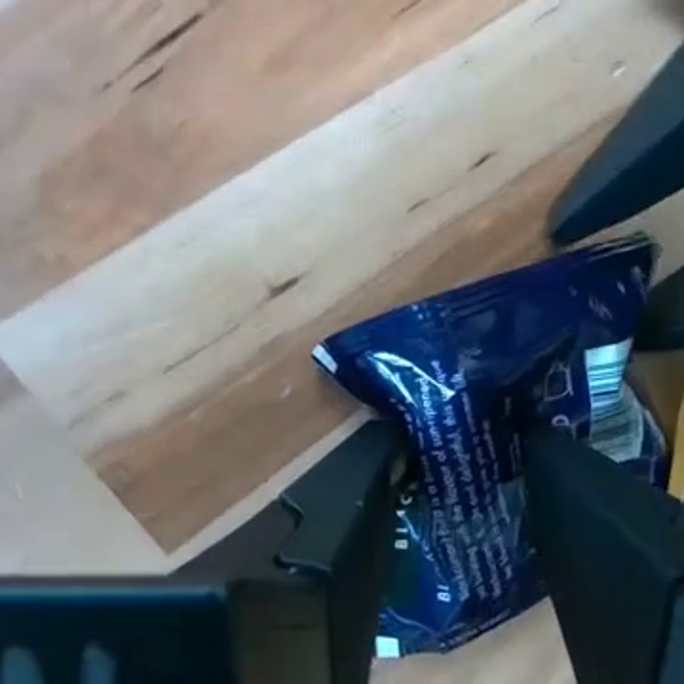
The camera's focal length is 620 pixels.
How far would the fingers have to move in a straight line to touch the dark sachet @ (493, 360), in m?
0.019

